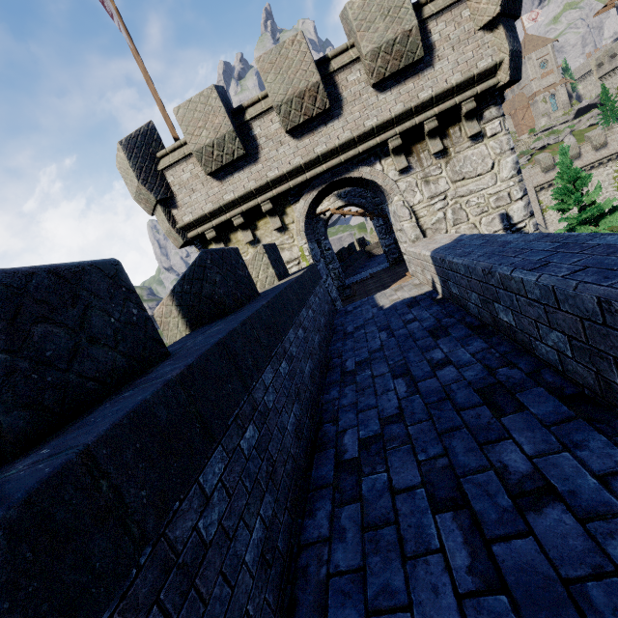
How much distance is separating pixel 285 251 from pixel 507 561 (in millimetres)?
8945

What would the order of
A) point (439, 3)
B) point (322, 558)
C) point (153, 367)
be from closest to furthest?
point (322, 558)
point (153, 367)
point (439, 3)

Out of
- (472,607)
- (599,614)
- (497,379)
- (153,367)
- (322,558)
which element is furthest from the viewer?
(497,379)

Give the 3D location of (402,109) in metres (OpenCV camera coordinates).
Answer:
(2.44, -5.22, 8.09)

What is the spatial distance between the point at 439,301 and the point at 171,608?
251 inches

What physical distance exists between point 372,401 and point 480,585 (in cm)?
226

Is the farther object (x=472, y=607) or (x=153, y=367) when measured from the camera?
(x=153, y=367)

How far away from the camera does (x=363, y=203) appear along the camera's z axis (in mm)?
16656

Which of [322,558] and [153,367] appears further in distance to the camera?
[153,367]

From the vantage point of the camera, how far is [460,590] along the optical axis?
1728mm

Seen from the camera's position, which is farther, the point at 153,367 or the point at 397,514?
the point at 153,367

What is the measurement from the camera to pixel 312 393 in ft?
14.3

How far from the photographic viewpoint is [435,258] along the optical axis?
5.93 meters

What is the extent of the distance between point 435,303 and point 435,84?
5.84 m

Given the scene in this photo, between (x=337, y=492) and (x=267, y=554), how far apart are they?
878 millimetres

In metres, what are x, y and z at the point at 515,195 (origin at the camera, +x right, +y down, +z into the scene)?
(5.80, -3.19, 8.69)

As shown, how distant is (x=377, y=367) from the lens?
15.8 ft

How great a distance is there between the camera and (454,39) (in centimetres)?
765

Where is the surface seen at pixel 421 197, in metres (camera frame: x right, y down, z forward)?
(3.28, -3.25, 9.00)

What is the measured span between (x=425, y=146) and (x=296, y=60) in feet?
13.3

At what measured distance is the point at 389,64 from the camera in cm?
767

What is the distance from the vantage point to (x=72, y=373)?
1.97 m

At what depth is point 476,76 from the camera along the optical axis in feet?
25.5
